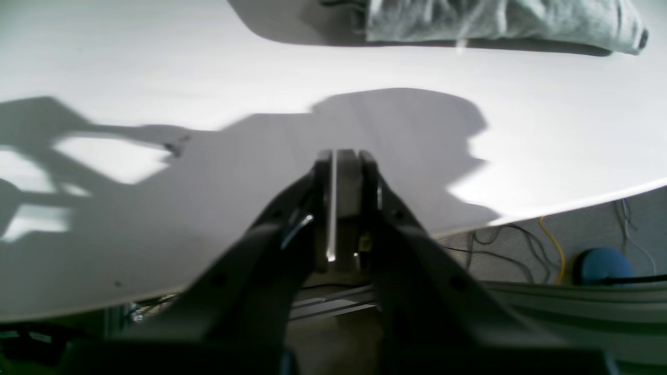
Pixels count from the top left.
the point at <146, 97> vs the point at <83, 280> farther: point at <146, 97>
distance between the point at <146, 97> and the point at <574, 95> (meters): 0.342
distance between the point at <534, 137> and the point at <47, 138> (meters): 0.363
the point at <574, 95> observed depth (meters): 0.230
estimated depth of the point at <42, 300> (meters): 0.170
